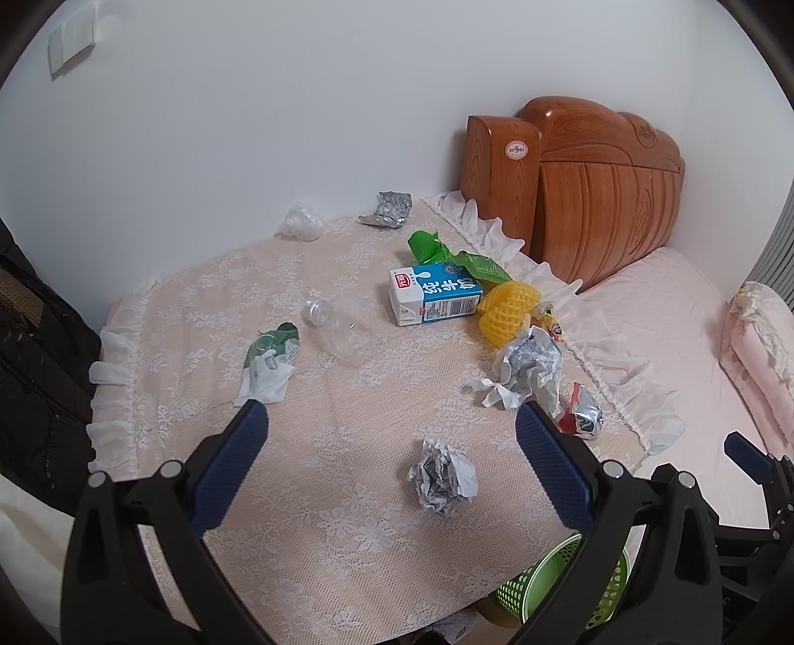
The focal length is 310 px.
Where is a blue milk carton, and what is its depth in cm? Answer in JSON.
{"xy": [431, 292], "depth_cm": 35.7}
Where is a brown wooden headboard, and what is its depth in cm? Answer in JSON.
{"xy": [580, 180], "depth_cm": 55.9}
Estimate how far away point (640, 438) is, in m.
0.25
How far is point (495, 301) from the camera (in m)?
0.34
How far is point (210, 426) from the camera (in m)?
0.28
